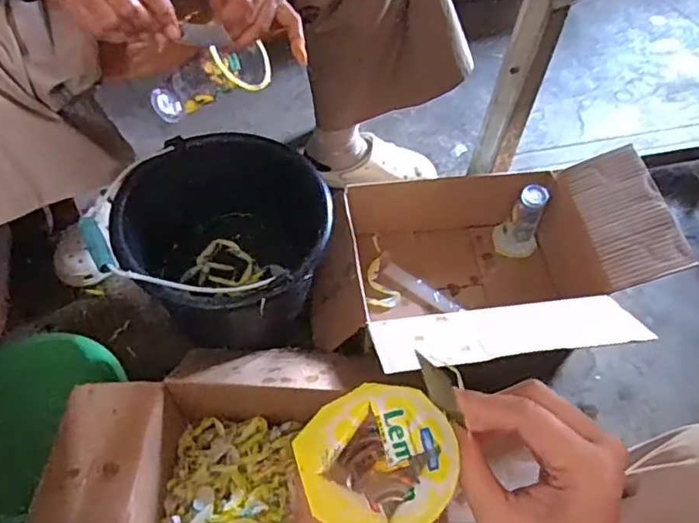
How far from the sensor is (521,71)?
2.678 feet

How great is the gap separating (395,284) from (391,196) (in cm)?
14.5

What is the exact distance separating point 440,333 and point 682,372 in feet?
1.388

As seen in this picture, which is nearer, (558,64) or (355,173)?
(355,173)

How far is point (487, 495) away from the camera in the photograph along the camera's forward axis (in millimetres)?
265

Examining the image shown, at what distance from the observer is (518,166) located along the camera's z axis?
1011 mm

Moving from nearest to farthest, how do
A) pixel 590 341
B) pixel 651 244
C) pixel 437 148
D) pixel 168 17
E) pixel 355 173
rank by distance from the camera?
pixel 168 17 → pixel 590 341 → pixel 651 244 → pixel 355 173 → pixel 437 148

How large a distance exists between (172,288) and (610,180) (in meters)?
0.629

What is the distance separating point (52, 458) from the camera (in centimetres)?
66.8

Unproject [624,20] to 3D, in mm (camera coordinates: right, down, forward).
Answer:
(629, -552, 1325)

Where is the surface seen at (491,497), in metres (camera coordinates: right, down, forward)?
(0.064, 0.107, 0.265)

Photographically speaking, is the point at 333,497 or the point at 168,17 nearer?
the point at 333,497

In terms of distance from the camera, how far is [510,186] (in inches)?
36.47

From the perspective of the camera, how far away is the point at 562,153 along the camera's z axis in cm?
104.3

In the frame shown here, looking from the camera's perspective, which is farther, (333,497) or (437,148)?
(437,148)

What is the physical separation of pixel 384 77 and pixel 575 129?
517 millimetres

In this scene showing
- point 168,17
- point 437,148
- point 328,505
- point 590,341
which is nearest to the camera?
point 328,505

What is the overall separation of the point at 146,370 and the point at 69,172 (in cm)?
32.7

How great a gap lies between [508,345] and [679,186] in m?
0.589

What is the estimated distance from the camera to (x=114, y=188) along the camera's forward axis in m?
0.748

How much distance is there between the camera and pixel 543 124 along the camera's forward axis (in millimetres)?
1152

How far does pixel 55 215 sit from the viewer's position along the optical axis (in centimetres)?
94.6

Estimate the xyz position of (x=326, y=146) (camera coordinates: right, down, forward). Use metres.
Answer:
(-0.037, -0.190, 0.966)
